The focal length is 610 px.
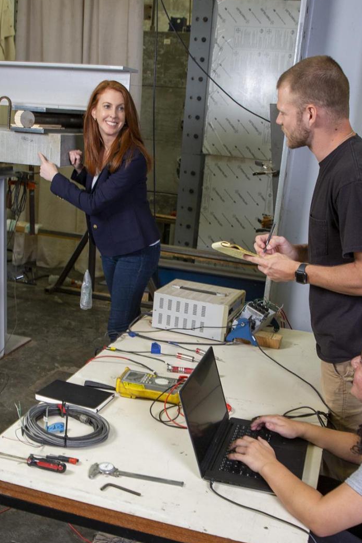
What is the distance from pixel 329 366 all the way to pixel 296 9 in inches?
135

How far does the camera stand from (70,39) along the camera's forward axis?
4704 mm

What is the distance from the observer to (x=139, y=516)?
1.13m

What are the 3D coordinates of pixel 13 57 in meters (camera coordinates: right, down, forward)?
(-1.37, -1.72, 5.11)

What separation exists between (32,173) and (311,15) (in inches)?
103

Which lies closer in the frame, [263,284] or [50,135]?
[50,135]

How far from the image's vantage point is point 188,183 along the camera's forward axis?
450 cm

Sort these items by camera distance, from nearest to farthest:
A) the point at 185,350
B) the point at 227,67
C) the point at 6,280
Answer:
the point at 185,350 → the point at 6,280 → the point at 227,67

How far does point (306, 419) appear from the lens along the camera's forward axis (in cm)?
159

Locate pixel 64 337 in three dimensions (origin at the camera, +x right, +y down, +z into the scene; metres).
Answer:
(-0.71, 0.40, 3.67)

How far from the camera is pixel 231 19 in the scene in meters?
4.44

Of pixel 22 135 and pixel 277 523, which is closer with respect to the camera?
pixel 277 523

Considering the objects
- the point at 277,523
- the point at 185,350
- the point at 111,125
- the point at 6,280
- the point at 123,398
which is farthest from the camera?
the point at 6,280

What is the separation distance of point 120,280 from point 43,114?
2.58 ft

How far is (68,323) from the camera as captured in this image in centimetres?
391

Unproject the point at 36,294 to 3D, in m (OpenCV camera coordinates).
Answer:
(-1.06, 0.17, 4.45)

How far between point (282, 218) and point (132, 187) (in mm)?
613

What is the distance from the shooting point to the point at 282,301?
257 centimetres

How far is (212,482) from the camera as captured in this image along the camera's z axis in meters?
1.25

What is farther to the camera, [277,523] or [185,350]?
[185,350]

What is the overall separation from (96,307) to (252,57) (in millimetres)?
2064

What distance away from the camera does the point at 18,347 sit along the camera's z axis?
11.3 ft

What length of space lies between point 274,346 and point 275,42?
2.97m
